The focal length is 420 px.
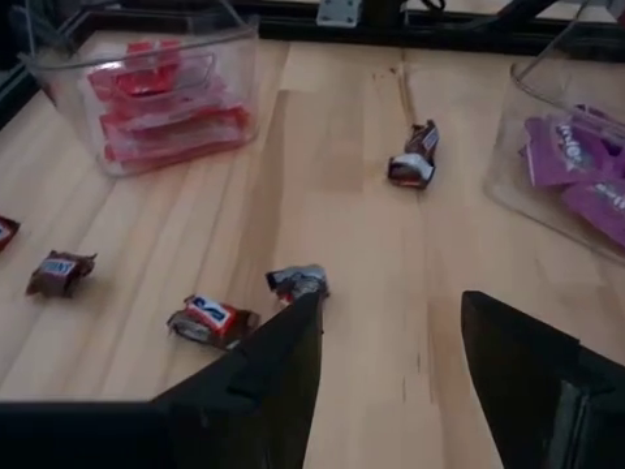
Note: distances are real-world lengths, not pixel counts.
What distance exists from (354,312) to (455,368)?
0.240 ft

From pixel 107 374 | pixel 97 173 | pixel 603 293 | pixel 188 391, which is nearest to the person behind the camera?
pixel 188 391

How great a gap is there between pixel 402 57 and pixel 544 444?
1.691 feet

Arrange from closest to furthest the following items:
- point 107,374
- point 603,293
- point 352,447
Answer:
point 352,447 < point 107,374 < point 603,293

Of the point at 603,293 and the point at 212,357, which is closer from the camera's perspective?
the point at 212,357

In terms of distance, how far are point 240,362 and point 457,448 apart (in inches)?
8.07

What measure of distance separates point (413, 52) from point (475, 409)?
0.432 m

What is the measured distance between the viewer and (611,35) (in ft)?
1.636

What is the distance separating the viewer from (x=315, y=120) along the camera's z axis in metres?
0.425

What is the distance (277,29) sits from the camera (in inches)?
21.03

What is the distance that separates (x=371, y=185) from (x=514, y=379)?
297mm

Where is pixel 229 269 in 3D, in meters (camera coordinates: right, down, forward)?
(-0.058, 0.025, 0.307)

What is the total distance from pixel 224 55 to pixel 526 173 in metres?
0.262

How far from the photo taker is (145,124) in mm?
363

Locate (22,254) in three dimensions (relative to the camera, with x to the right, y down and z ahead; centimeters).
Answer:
(-20.7, 1.5, 31.9)

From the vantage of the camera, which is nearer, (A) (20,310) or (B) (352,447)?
(B) (352,447)

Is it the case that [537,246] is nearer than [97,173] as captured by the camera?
Yes

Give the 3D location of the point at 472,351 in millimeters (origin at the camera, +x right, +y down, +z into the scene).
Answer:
(37, 27, 94)

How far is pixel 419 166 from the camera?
34.9 centimetres

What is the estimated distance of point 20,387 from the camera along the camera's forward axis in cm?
25.5

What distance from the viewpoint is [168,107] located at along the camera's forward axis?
363 millimetres

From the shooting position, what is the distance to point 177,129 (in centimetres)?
37.7

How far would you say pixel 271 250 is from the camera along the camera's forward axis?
31.8 cm
